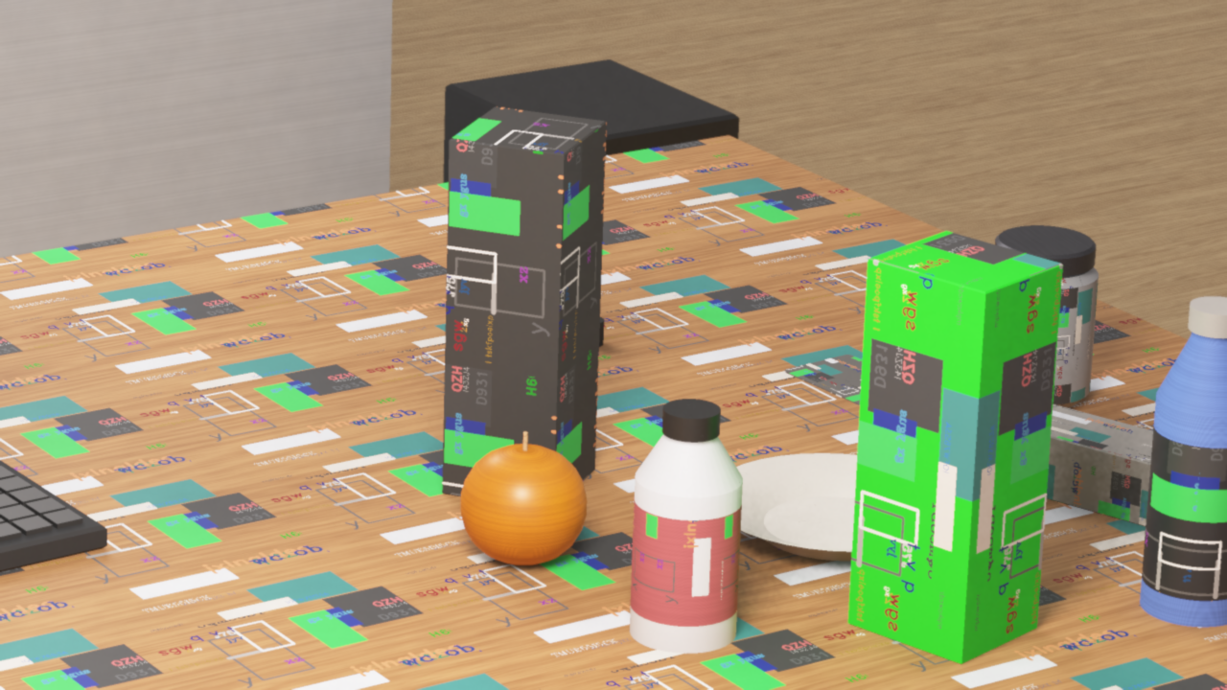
camera range gap the point at <77, 2> over the point at <913, 443>: 2.2 m.
the point at <1007, 35> distance to camera: 5.8 m.
distance between the bottle @ <686, 535> and the point at <98, 218>: 2.4 m.
nearer of the point at <98, 218> and the bottle @ <686, 535>: The bottle @ <686, 535>.
camera range to the box @ <954, 445>: 2.2 m.
the point at <983, 399> range from camera: 2.2 m.
